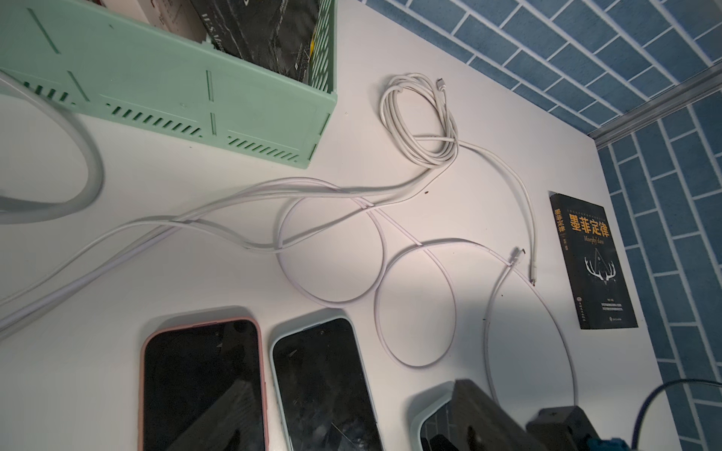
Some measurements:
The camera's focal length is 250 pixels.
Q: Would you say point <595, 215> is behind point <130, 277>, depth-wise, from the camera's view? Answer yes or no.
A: Yes
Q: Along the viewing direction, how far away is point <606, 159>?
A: 0.596m
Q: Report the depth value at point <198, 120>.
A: 0.192m
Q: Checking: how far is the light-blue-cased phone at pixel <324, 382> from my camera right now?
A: 0.202m
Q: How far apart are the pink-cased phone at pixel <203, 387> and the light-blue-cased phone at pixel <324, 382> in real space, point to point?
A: 0.085m
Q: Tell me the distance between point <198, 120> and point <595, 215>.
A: 0.633m
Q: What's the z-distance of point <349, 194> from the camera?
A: 0.262m
